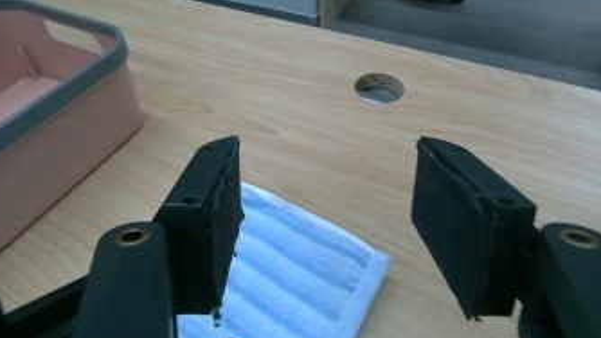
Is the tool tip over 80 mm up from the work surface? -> Yes.
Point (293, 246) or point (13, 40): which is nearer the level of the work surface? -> Point (293, 246).
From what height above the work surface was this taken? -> 247 mm.
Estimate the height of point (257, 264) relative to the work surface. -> 16 mm.
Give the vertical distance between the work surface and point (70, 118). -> 62 mm.
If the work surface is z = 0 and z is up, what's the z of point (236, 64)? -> 0 mm.
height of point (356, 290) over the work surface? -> 21 mm.
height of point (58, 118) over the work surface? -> 68 mm.
